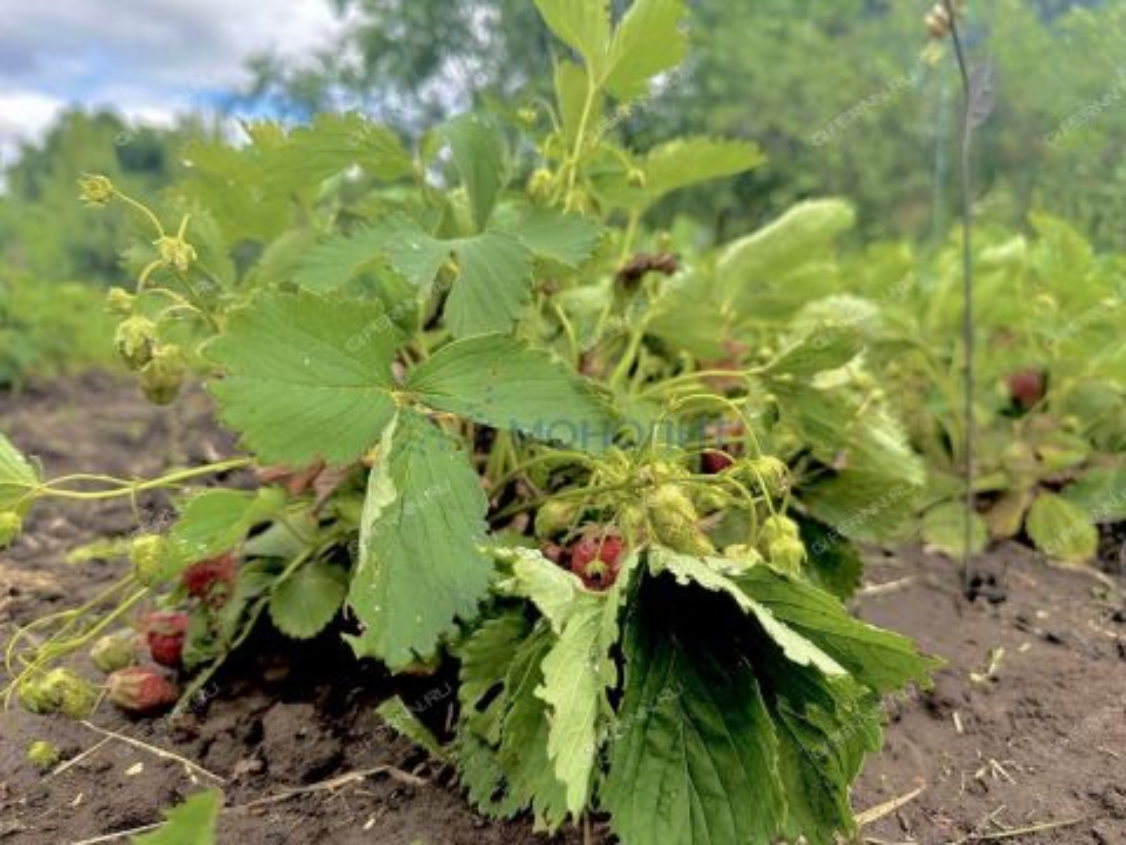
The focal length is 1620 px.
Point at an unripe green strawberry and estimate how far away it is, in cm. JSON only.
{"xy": [59, 693], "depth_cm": 54.1}
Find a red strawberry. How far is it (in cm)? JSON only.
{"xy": [141, 691], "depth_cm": 58.6}
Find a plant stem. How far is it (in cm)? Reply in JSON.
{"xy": [130, 484], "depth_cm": 53.1}
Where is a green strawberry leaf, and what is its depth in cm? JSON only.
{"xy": [418, 545], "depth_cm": 46.4}
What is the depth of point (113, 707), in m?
0.601
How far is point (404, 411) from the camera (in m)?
0.482
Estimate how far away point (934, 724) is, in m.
0.599
